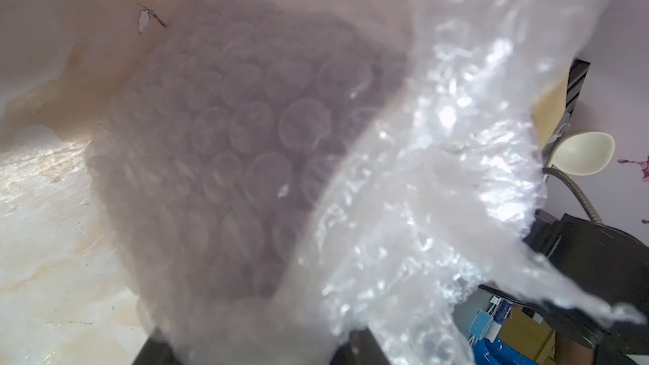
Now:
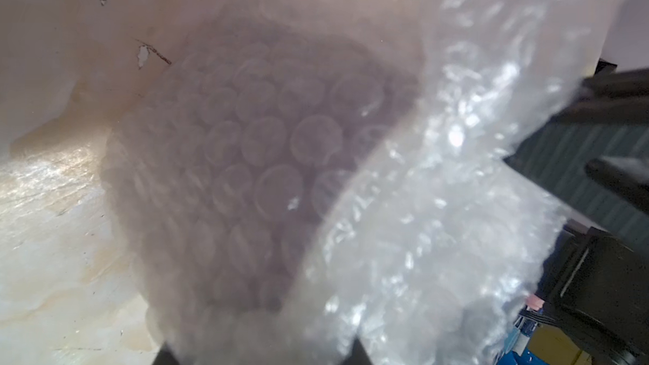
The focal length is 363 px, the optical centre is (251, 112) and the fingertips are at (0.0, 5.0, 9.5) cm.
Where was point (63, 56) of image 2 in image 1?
[61, 16]
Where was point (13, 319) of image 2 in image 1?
[3, 289]
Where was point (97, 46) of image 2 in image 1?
[97, 7]
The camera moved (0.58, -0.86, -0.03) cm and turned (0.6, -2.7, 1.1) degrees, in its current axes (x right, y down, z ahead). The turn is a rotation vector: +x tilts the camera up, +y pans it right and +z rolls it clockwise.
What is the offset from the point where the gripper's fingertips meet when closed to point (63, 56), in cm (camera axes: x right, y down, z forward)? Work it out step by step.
Match in image 1: (61, 16)
Lens distortion: small
Without the rotation = (61, 16) rotated by (-0.6, 2.7, -1.1) degrees = (81, 26)
Shift in y = 26 - 56 = -30 px
Pixels from centre = 26 - 112 = -86 px
Depth = (focal length * move down - pixels from centre * move ahead) / shift = (363 * (-0.86) - (-86) * (-0.03)) / (-30) = (-312.18 - 2.58) / (-30) = -314.76 / (-30) = 10.5 cm
Right of the camera = (x - centre x) * depth / focal length = (63 - 251) * 10.5 / 363 = -5.4 cm
Down from the camera = (y - centre y) * depth / focal length = (56 - 112) * 10.5 / 363 = -1.6 cm
Offset = (right, down, depth) - fingertips = (-5.4, -1.6, 10.5) - (0.0, 5.0, 9.5) = (-5.4, -6.6, 1.0) cm
Between the fingers? no
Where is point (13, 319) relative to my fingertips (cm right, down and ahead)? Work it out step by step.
Match in image 1: (3, 289)
Lens distortion: small
Without the rotation = (3, 289) rotated by (-0.6, 2.7, -1.1) degrees = (29, 293)
Shift in y = 293 - 319 = -26 px
Pixels from centre = 293 - 112 = 181 px
Depth = (focal length * move down - pixels from centre * move ahead) / shift = (363 * (-0.86) - 181 * (-0.03)) / (-26) = (-312.18 - (-5.43)) / (-26) = -306.75 / (-26) = 11.8 cm
Right of the camera ≈ -7.8 cm
Down from the camera ≈ 6.3 cm
Offset = (right, down, depth) - fingertips = (-7.8, 6.3, 11.8) - (0.0, 5.0, 9.5) = (-7.8, 1.3, 2.3) cm
Between the fingers? no
